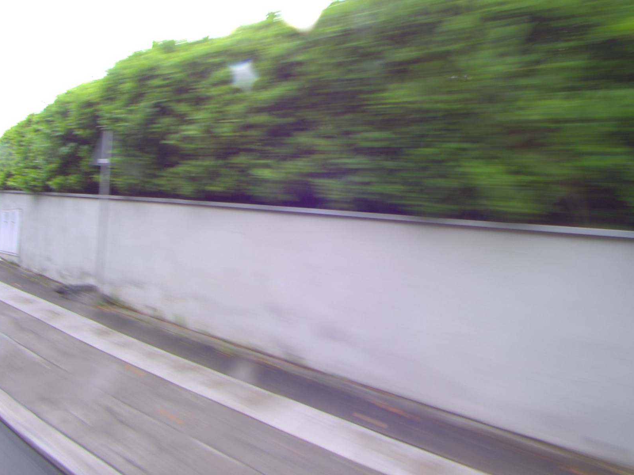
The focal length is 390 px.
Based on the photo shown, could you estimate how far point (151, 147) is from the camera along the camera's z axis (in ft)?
18.6

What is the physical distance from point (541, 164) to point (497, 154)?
350 millimetres

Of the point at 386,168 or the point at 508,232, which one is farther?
the point at 386,168

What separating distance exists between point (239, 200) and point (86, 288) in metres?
3.17

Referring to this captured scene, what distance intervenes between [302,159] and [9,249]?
365 inches

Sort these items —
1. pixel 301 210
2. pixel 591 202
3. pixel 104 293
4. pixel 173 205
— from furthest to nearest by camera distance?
pixel 104 293
pixel 173 205
pixel 301 210
pixel 591 202

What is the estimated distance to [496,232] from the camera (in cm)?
341

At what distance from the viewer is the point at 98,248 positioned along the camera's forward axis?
271 inches

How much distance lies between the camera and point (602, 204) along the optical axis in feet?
11.8

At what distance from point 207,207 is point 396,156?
2.73m

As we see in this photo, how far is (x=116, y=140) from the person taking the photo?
5995 mm

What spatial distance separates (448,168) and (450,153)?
17 centimetres

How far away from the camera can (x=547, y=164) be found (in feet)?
10.4

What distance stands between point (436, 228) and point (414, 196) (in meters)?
0.35

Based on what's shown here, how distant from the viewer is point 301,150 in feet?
14.5

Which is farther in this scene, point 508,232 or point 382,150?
point 382,150

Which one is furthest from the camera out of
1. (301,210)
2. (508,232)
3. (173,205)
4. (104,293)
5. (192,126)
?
(104,293)

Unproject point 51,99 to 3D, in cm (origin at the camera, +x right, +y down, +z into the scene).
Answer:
(-481, -240, 720)

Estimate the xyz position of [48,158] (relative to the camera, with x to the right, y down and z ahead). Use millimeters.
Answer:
(-5300, -1503, 7826)

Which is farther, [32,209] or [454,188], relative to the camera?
[32,209]

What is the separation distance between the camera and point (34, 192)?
8.62 metres

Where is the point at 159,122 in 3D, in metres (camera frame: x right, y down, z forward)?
(-2.13, -1.50, 5.37)

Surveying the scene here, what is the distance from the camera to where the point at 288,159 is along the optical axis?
4.71m
